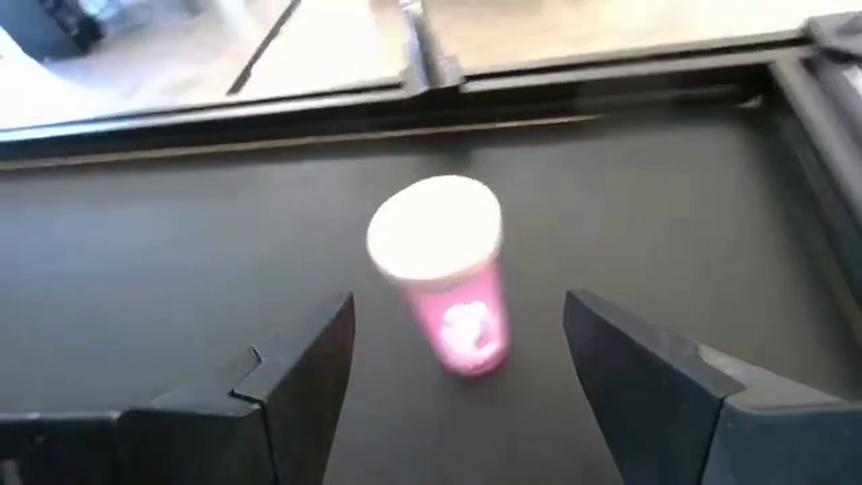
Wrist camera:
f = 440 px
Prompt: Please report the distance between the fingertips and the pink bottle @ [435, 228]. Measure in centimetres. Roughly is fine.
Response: approx. 3 centimetres

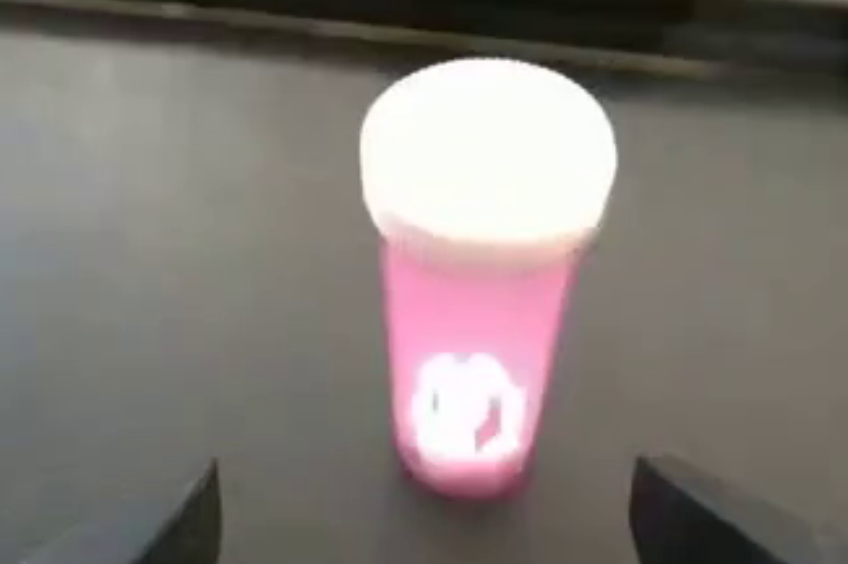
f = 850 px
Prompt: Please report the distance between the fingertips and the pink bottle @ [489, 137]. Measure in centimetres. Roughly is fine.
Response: approx. 5 centimetres

